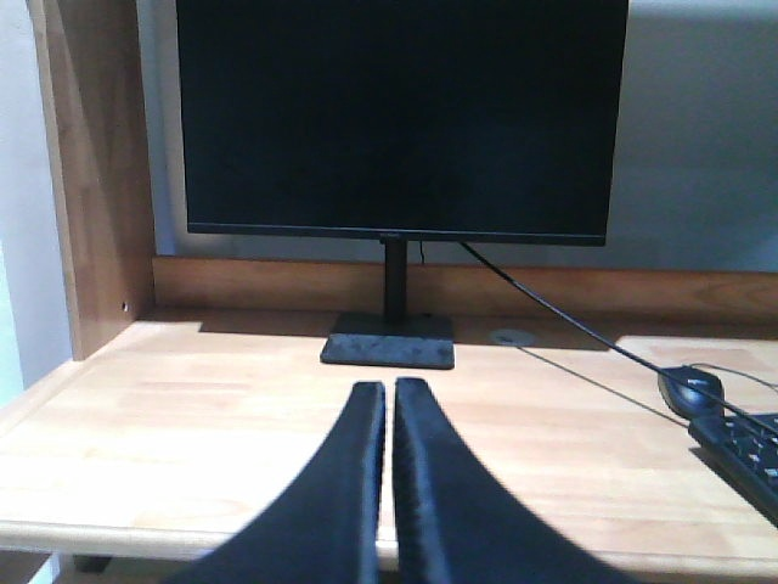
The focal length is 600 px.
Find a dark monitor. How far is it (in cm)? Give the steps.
Pixel: (400, 116)
Opposite edges: (185, 184), (610, 184)
Span in pixels = 610 - 185 = 425 px
True span ≈ 52.8 cm
Distance = focal length * true span / span in pixels = 600 * 52.8 / 425 = 74.5 cm
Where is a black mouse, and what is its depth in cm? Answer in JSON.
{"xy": [692, 391], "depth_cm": 63.0}
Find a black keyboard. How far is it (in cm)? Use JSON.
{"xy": [743, 456], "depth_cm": 52.7}
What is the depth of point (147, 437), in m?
0.586
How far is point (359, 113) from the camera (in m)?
0.737
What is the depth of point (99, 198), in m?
0.768
